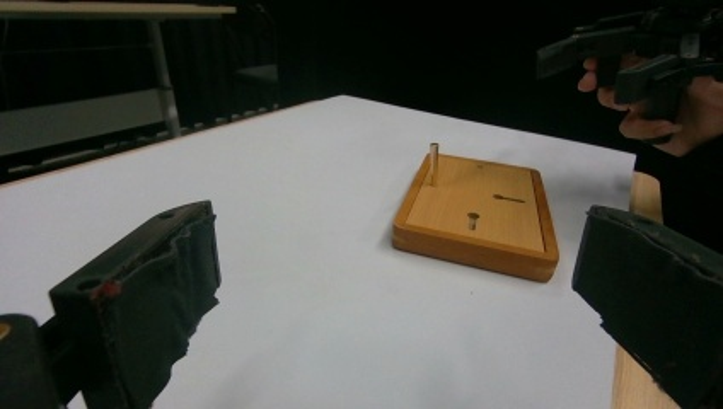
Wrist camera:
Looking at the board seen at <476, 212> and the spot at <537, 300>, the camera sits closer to the spot at <537, 300>.
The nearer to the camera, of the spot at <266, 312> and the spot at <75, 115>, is the spot at <266, 312>.
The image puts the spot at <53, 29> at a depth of 68.5 in.
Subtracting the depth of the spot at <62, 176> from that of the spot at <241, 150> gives 3.3 in.
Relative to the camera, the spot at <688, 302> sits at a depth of 2.7 in.
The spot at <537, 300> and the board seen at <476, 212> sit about 3.4 in from each other.
